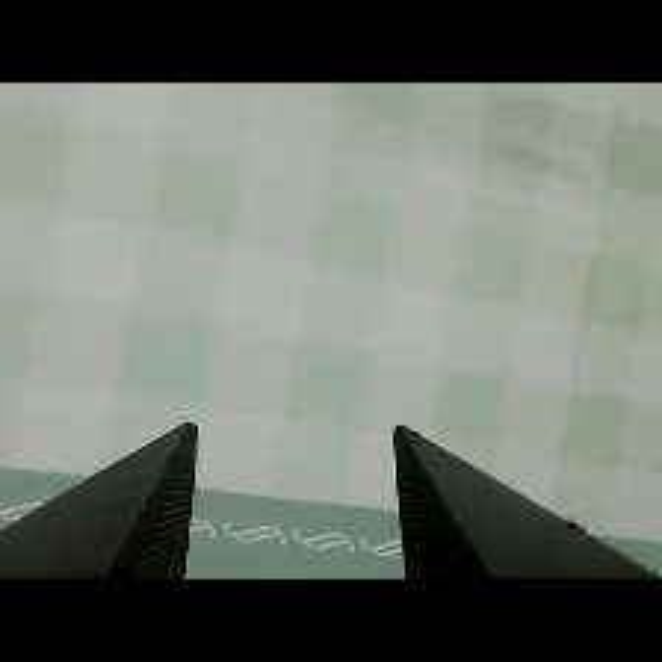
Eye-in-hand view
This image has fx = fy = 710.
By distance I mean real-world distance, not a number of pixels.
Query: what is distance between the spot at pixel x=424, y=193 and the spot at pixel x=276, y=344
Answer in a sentence.
Result: The Euclidean distance from the spot at pixel x=424, y=193 to the spot at pixel x=276, y=344 measures 10.9 cm.
Query: Camera-to-spot at pixel x=81, y=370 range? Answer in a sentence.
Result: Relative to the camera, the spot at pixel x=81, y=370 sits at a depth of 32.0 cm.
Query: Can you tell how far the spot at pixel x=113, y=276 is from the camera? Answer in a sentence.
Result: The spot at pixel x=113, y=276 is at a depth of 32.3 cm.
Query: What's the camera's distance to the spot at pixel x=158, y=308? Answer in a sentence.
Result: The photo places the spot at pixel x=158, y=308 at a depth of 32.9 cm.
Query: Using depth, how far is the spot at pixel x=113, y=276 from the spot at pixel x=131, y=282? Answer in a sentence.
Result: The distance from the spot at pixel x=113, y=276 to the spot at pixel x=131, y=282 is 0.8 cm.
Query: i need the depth for the spot at pixel x=276, y=344
Answer in a sentence.
Result: The z-distance from the camera to the spot at pixel x=276, y=344 is 34.3 cm.
